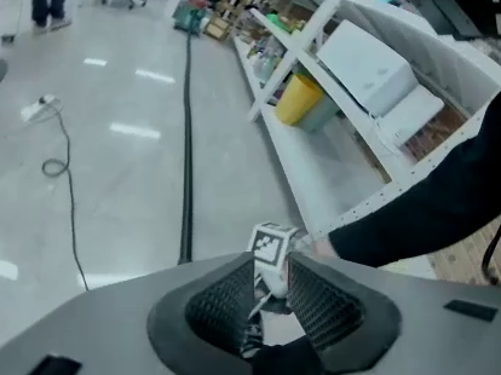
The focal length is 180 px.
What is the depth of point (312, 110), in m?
1.202
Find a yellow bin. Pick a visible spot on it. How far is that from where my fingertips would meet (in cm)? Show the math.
Where the fingertips would meet: at (286, 248), depth ≈ 11.0 cm
Yellow bin: at (303, 92), depth ≈ 104.9 cm
Ahead = object depth − fingertip depth = 104.9 − 11.0 = 93.9 cm
Right of the fingertips ≈ 16.6 cm
Down from the fingertips ≈ -48.3 cm
Straight-line distance = √(ahead² + right² + down²) = √(93.9² + 16.6² + (-48.3)²) = 106.9 cm
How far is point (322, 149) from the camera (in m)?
1.303
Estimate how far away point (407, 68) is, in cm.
57.6
